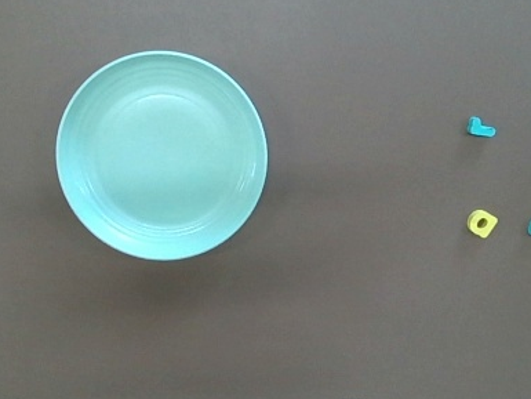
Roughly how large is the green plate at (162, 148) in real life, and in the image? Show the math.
Physical size ≈ 19.7 cm
Opposite edges: (57, 155), (266, 155)
Size in pixels = 266 − 57 = 209 px
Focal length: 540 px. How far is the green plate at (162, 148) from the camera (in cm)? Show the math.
Distance from the camera = focal length × physical size / size in pixels = 540 × 19.7 / 209 = 50.9 cm
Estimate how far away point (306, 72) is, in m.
0.51
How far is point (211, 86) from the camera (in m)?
0.50
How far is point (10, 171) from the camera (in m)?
0.53
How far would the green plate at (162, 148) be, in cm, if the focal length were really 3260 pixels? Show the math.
Distance from the camera = focal length × physical size / size in pixels = 3260 × 19.7 / 209 = 307.3 cm
